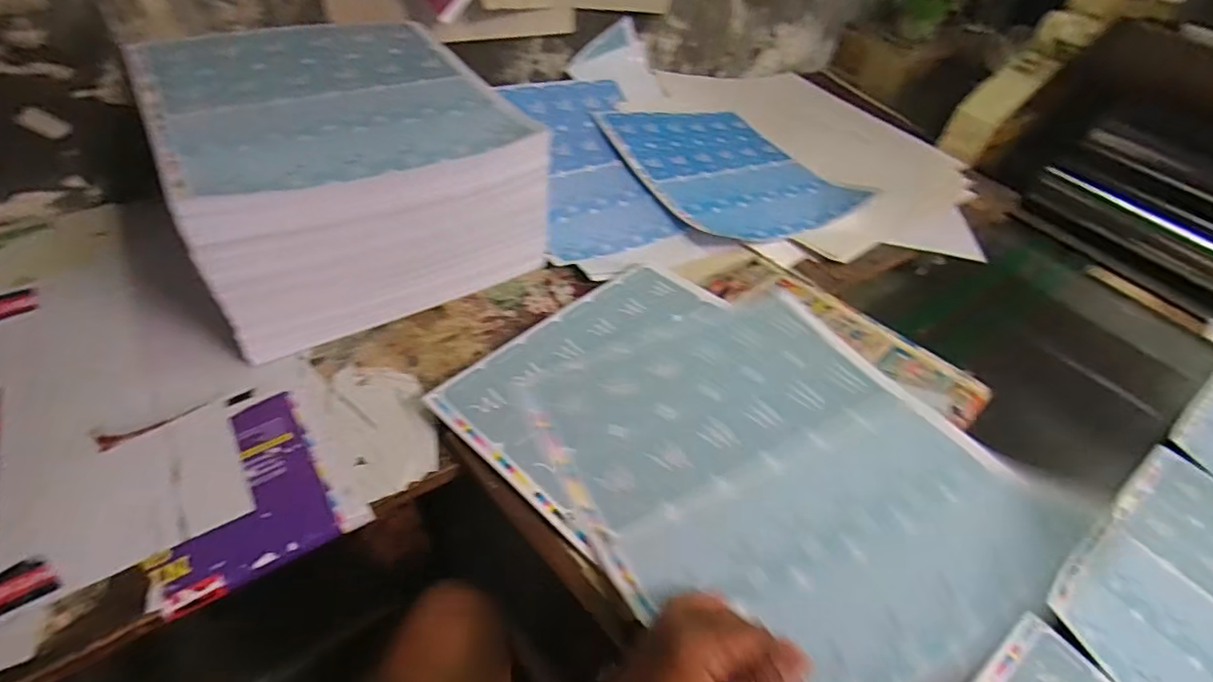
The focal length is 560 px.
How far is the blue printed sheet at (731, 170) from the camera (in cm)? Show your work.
Endpoints: (592, 113), (872, 196)
Actual size ≈ 51.0 cm
Size in pixels = sqrt((872 - 592)^2 + (196 - 113)^2) = 292 px
Depth = focal length * actual size / size in pixels = 560 * 51.0 / 292 = 97.8 cm
